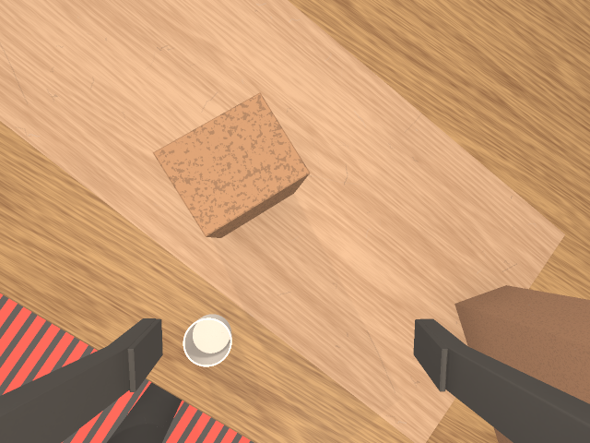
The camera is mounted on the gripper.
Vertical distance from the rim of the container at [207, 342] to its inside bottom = 2 centimeters
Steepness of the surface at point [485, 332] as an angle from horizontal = 90 degrees
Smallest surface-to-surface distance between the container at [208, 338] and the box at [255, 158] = 6 centimeters
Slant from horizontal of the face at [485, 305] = 90 degrees
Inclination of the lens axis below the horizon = 83 degrees
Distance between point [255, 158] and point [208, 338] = 16 centimeters
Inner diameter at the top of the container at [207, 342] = 3 centimeters
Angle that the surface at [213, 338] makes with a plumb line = 90 degrees
